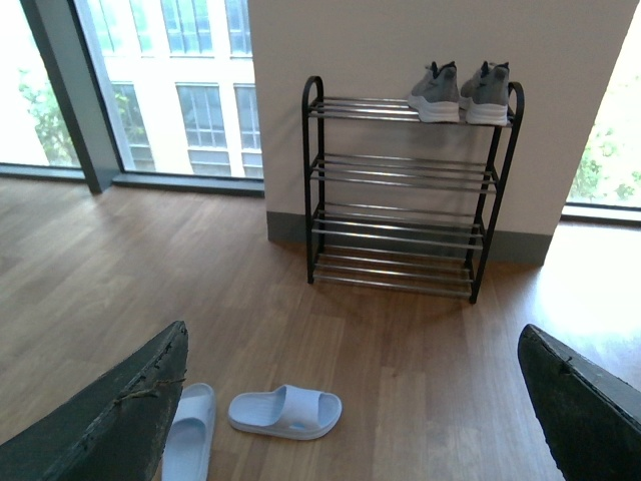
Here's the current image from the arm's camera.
Does the slide measure less than 20 cm from side to side? Yes or no? Answer: yes
Quick question, how long is the slide, in cm? Answer: around 22.0 cm
Could you estimate how far the slide is from the camera, in cm? Answer: around 76.6 cm
